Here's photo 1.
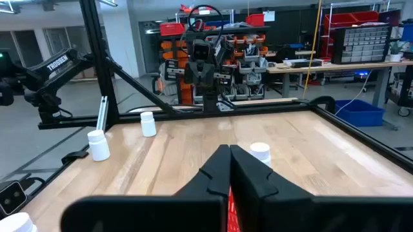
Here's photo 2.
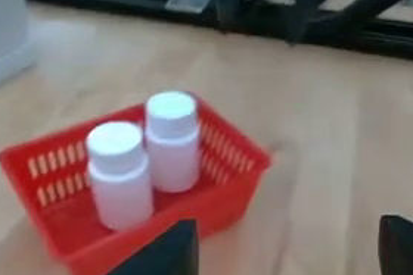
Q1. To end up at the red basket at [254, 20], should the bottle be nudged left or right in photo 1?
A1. right

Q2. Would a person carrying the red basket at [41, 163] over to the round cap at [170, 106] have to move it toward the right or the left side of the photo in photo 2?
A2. right

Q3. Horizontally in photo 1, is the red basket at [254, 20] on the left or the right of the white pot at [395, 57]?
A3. left

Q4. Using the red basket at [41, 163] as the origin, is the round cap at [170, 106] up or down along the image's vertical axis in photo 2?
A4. up

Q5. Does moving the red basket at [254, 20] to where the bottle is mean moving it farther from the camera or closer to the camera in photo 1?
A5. closer

